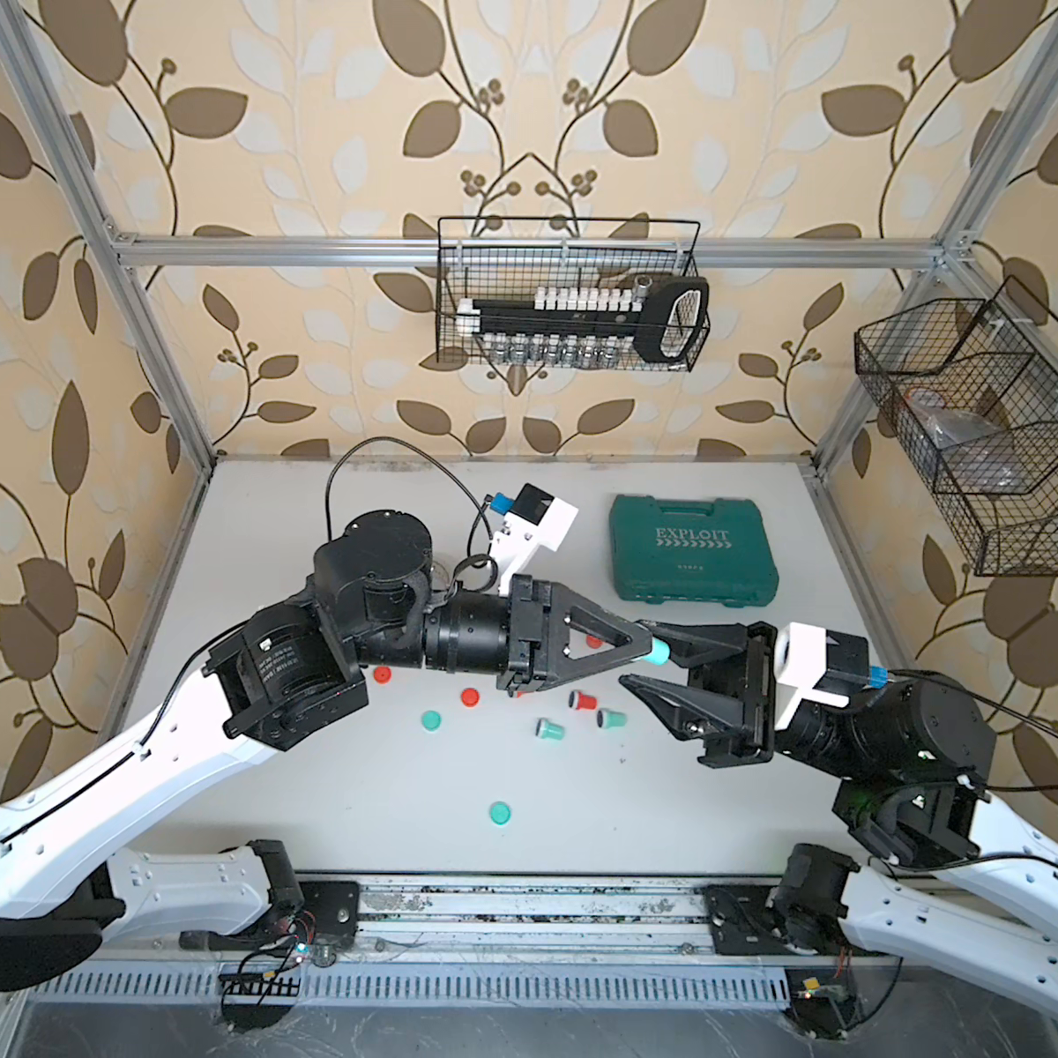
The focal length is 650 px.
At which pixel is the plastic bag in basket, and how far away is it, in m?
(974, 448), 0.707 m
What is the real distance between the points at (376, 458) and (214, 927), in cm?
81.2
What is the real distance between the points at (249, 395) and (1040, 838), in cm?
115.9
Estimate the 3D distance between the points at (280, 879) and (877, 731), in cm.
56.3
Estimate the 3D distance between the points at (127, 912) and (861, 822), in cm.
54.8
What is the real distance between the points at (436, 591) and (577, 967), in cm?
55.5
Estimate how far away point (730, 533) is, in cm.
105.7
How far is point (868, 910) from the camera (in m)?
0.618
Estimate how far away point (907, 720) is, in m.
0.416
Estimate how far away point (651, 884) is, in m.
0.785
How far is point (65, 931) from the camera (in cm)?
42.5
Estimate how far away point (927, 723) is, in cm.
40.9
